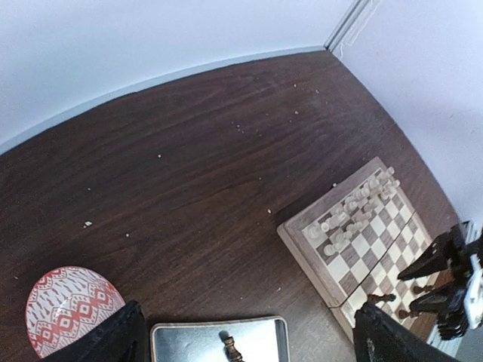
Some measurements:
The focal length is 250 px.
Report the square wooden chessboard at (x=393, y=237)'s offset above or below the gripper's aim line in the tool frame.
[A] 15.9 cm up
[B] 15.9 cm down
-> [B] 15.9 cm down
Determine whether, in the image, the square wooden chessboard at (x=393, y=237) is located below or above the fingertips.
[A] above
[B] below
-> [A] above
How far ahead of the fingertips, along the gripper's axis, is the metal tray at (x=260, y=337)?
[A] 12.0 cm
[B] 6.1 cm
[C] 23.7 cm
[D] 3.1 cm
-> [A] 12.0 cm
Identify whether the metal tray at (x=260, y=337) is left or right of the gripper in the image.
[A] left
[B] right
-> [B] right
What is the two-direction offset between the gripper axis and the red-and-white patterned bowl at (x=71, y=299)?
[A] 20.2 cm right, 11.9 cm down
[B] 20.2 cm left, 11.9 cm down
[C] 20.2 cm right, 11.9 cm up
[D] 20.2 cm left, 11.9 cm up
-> [B] 20.2 cm left, 11.9 cm down
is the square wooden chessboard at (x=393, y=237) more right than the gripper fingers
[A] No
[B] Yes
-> [B] Yes
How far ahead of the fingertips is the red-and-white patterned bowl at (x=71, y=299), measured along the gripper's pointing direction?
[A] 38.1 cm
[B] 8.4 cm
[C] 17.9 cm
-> [B] 8.4 cm
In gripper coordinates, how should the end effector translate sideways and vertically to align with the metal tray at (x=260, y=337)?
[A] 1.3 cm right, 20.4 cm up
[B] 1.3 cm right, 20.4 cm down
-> [B] 1.3 cm right, 20.4 cm down
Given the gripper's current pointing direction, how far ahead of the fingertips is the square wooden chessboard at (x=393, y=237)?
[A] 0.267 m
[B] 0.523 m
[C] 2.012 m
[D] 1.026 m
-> [A] 0.267 m
